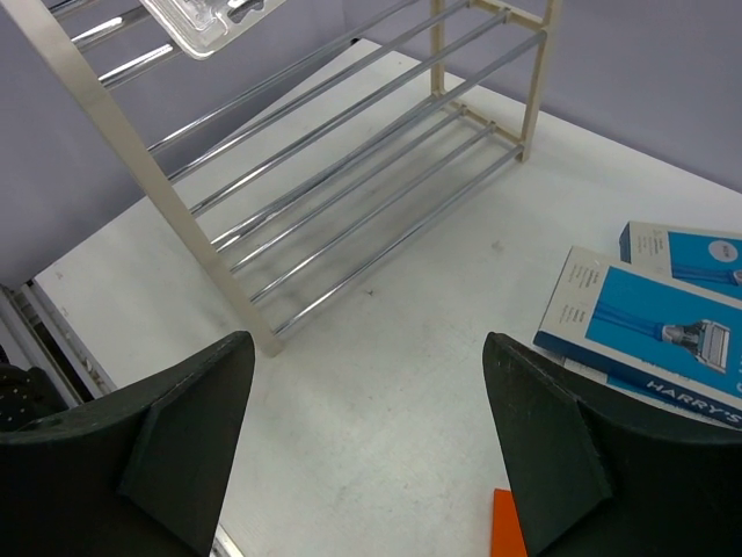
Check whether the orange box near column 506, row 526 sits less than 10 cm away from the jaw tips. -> No
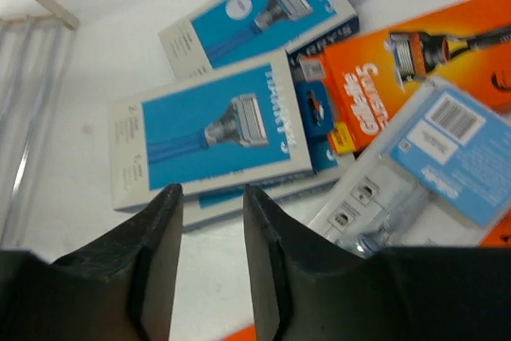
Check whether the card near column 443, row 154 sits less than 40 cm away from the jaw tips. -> Yes
